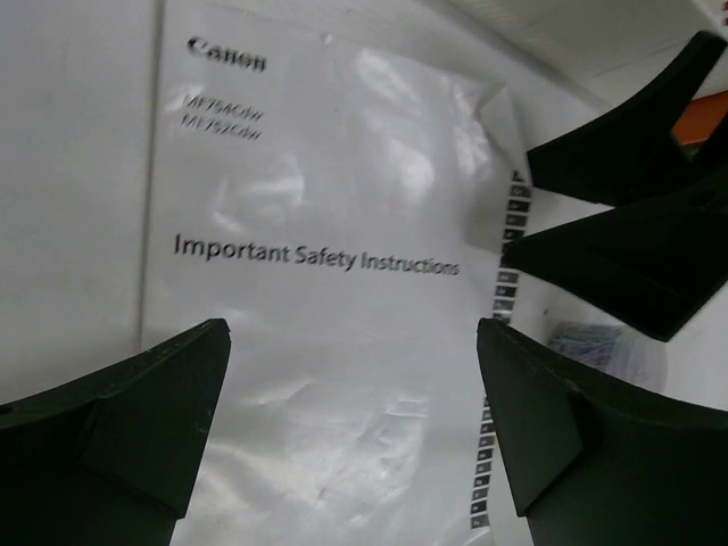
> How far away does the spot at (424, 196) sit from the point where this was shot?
0.245 metres
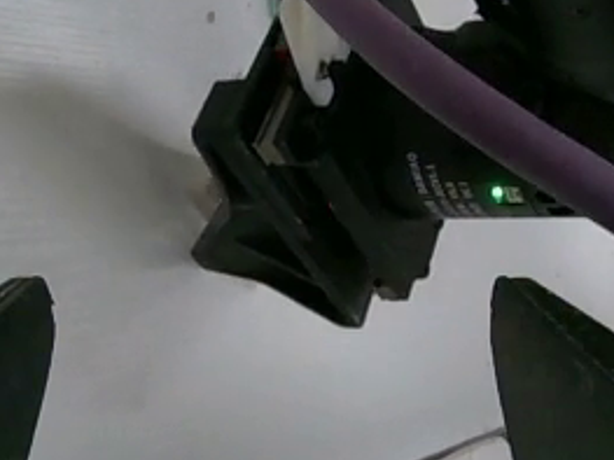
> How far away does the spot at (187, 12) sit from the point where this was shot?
0.370 metres
